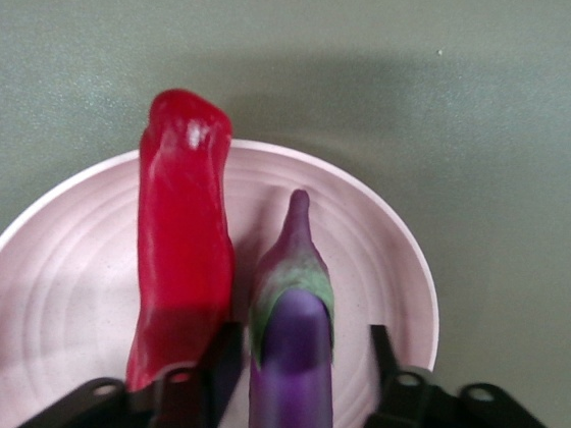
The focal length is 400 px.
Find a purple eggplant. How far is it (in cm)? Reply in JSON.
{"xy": [293, 360], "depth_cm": 12.0}
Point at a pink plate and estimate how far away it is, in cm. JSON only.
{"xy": [61, 278], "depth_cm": 16.3}
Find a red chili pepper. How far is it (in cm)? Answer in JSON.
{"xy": [185, 257], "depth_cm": 13.5}
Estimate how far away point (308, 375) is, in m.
0.118
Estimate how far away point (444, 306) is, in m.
0.220
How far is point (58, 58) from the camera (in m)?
0.152
